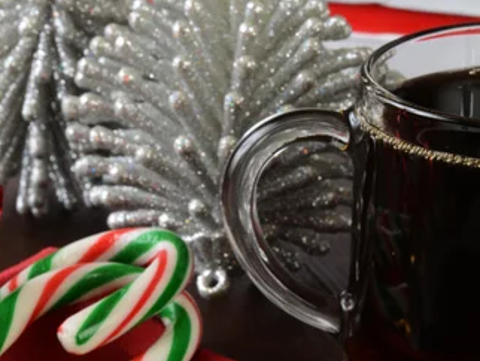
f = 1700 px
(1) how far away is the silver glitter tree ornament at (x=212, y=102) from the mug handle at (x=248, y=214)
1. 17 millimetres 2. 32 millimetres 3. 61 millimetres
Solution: 3
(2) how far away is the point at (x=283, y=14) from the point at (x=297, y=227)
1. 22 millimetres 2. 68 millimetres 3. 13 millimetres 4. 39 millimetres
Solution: 2
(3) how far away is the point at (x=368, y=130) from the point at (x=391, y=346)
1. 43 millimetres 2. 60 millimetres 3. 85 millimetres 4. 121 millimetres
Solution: 2
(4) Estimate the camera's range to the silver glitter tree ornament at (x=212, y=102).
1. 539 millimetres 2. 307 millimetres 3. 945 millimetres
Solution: 1
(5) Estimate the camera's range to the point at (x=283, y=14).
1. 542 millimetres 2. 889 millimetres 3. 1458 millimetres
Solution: 1
